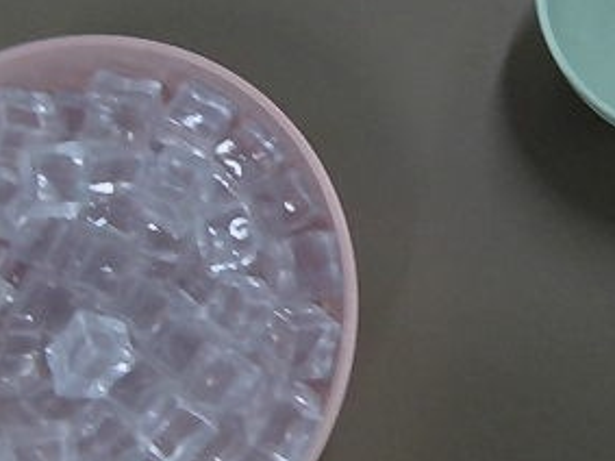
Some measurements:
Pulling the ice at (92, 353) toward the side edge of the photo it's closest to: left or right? left
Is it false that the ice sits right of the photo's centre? yes
